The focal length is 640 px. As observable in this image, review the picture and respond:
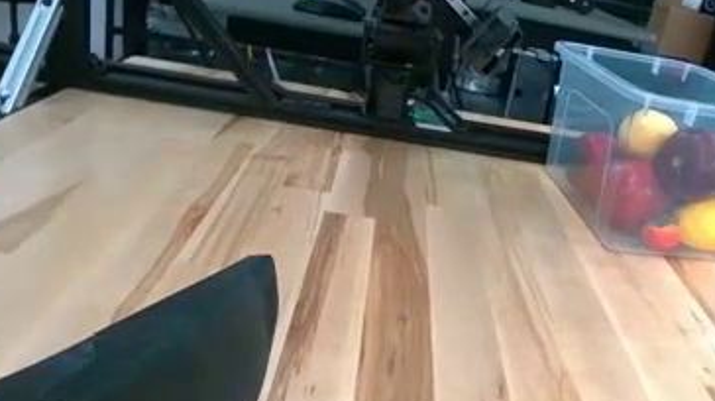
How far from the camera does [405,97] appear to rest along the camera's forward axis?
2.457 feet

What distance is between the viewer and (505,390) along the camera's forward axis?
14.42 inches

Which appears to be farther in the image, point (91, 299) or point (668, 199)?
point (668, 199)

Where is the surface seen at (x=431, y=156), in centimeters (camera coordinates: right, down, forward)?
(8.6, -5.1, 72.5)

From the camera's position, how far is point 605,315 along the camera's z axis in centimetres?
45.3

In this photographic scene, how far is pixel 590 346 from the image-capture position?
1.360ft

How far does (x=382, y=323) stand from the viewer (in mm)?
416

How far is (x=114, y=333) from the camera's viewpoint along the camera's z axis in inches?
3.22

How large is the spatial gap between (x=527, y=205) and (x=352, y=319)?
287 millimetres

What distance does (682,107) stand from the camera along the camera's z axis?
0.48 metres

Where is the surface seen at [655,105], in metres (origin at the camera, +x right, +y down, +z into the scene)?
(0.240, -0.077, 0.482)

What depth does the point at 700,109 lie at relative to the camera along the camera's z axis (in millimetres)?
478

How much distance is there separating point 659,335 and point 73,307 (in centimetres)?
38.2

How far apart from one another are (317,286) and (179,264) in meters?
0.09

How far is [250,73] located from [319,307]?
1.338 feet

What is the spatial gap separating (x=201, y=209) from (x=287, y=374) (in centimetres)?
20.9

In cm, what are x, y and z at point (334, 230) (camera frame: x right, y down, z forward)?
(-1.6, 2.4, 52.8)

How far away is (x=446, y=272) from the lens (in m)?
0.48

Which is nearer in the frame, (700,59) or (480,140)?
(480,140)

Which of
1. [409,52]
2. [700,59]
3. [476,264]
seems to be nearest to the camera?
[476,264]

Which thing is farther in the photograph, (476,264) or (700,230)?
(700,230)

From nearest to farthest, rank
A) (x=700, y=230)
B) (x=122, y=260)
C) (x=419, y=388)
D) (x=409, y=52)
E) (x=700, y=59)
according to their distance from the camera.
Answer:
(x=419, y=388) → (x=122, y=260) → (x=700, y=230) → (x=409, y=52) → (x=700, y=59)

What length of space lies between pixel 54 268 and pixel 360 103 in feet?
1.46
